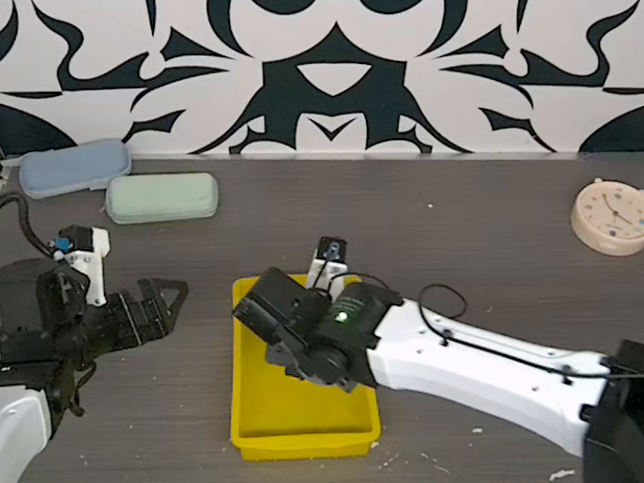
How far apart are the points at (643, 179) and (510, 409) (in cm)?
85.0
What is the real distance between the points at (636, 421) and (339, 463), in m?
0.436
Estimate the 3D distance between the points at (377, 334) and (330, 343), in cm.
4.3
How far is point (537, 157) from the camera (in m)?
1.275
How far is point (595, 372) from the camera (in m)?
0.509
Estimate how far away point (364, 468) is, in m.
0.896
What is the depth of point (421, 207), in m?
1.170
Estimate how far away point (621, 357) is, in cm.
51.0
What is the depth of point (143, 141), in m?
1.254
